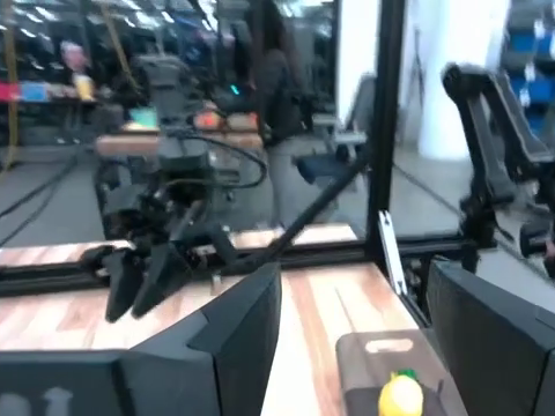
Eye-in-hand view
What distance separates point <309, 171> from the camera? Reply in plain English.
The distance between the lens and point <309, 171> is 2.32 m.
Let me know the depth of point <61, 44>. Reply in plain English.
Looking through the camera, point <61, 44> is about 3.73 m away.
What depth does the camera see point <28, 355> at? Reply in plain English.
The estimated depth of point <28, 355> from the camera is 0.04 m.
What's the depth of point <53, 185> in this frame? Reply in plain English.
In this image, the depth of point <53, 185> is roughly 3.54 m.
How far is point <53, 325> from me, looking through this camera? Reply in plain English.
Point <53, 325> appears at a camera distance of 0.60 m.
Estimate the distance from the camera to point <500, 267>. Reply in plain English.
The depth of point <500, 267> is 2.35 m.
If I'm looking through this camera, how far away is point <194, 286>? Reply in plain English.
Along the camera's viewing axis, point <194, 286> is 0.69 m out.
